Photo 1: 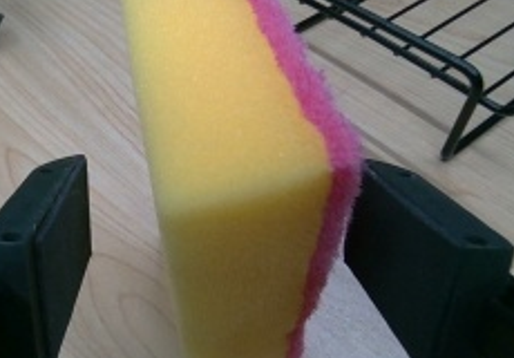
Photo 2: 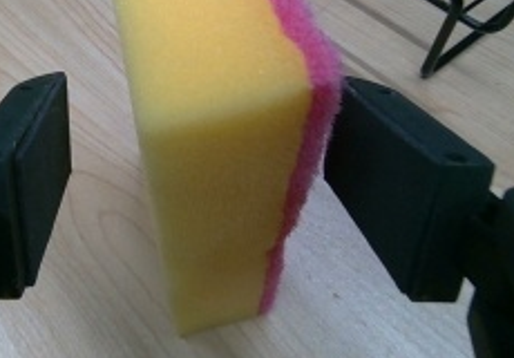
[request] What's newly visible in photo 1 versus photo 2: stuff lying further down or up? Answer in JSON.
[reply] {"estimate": "up"}
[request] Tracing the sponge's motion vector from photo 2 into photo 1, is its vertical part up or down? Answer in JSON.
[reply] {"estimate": "down"}
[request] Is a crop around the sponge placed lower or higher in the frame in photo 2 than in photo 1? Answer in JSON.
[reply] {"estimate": "higher"}
